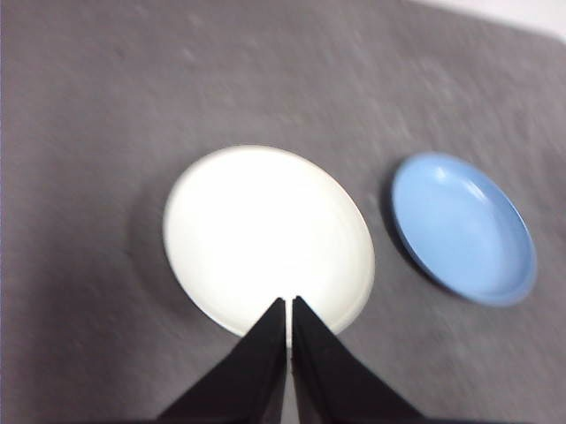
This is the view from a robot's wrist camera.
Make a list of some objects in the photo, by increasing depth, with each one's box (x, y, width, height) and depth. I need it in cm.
1. white plate: [164, 146, 211, 190]; 39.2 cm
2. blue plate: [392, 153, 145, 153]; 50.4 cm

